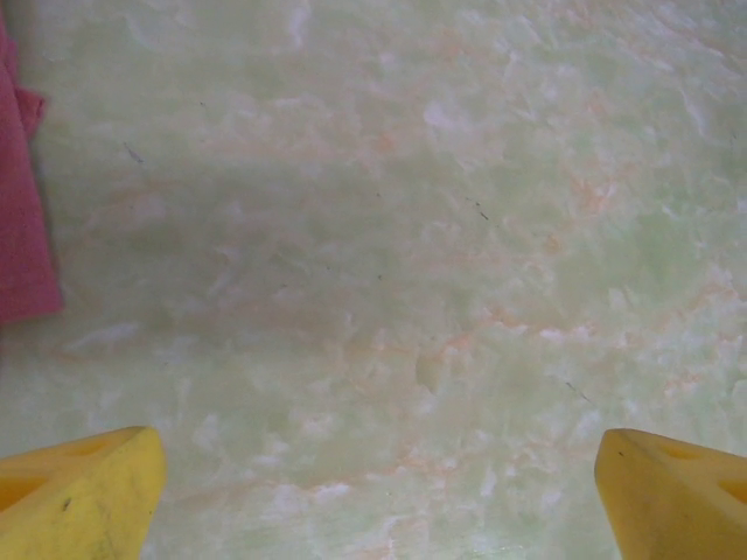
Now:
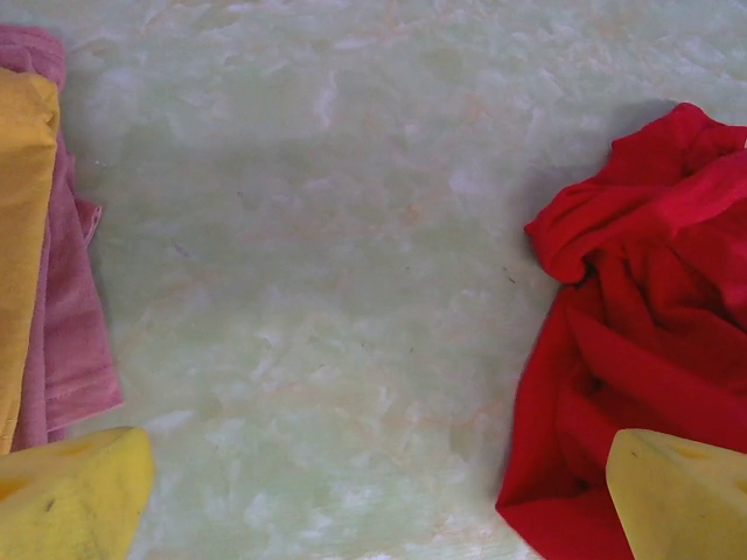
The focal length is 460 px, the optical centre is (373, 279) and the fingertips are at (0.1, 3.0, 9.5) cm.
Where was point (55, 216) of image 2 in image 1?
out of view
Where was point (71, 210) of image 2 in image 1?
[8, 94]
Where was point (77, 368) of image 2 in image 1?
[12, 267]
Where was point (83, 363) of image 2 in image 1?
[19, 263]
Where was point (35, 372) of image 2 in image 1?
out of view
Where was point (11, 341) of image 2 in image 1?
out of view
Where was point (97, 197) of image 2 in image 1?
[42, 91]
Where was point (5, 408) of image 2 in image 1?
out of view
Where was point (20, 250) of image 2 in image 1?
out of view
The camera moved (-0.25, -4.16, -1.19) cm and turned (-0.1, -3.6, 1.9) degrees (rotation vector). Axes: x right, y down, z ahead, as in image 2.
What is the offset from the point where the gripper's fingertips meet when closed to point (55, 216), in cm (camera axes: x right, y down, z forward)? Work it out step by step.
Same point in image 1: out of view, so can't triangulate
Depth ~ 21.4 cm
Right of the camera ~ -15.0 cm
Down from the camera ~ -3.0 cm
From the fingertips = (right, down, depth) - fingertips = (-15.0, -3.0, 21.4) - (0.1, 3.0, 9.5) = (-15.1, -6.0, 11.9) cm
Between the fingers? no
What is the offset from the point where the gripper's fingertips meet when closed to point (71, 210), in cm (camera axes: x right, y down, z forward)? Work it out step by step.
Same point in image 1: (8, 94)
Lens distortion: small
With the camera's turn undone = (8, 94) rotated by (0.1, 3.6, -1.9) degrees = (47, 113)
Parallax in y = 113 - 210 = -97 px
Pixels from centre = 113 - 279 = -166 px
Depth = (focal length * move down - pixels from centre * move ahead) / parallax = (460 * (-4.16) - (-166) * (-1.19)) / (-97) = (-1913.6 - 197.54) / (-97) = -2111.14 / (-97) = 21.8 cm
Right of the camera ~ -14.5 cm
Down from the camera ~ -3.3 cm
From the fingertips = (right, down, depth) - fingertips = (-14.5, -3.3, 21.8) - (0.1, 3.0, 9.5) = (-14.6, -6.3, 12.3) cm
Between the fingers? no
